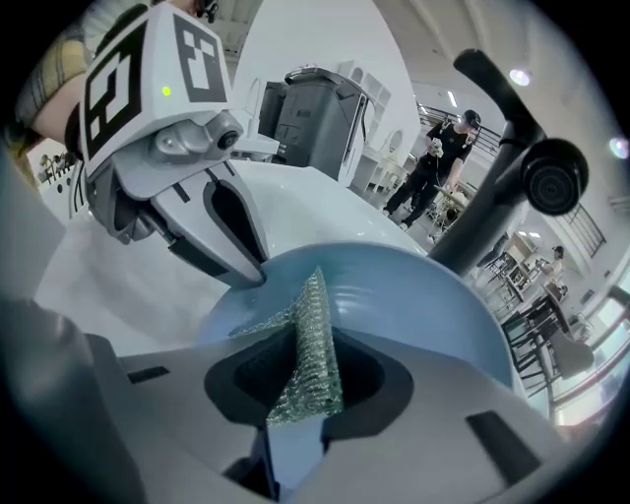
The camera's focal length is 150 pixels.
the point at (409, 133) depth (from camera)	237.5 cm.
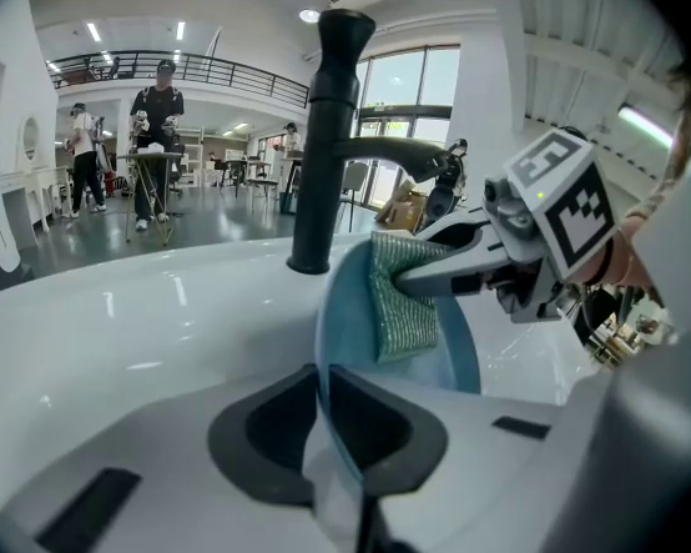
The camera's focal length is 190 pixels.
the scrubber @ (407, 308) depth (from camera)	18.0 cm.
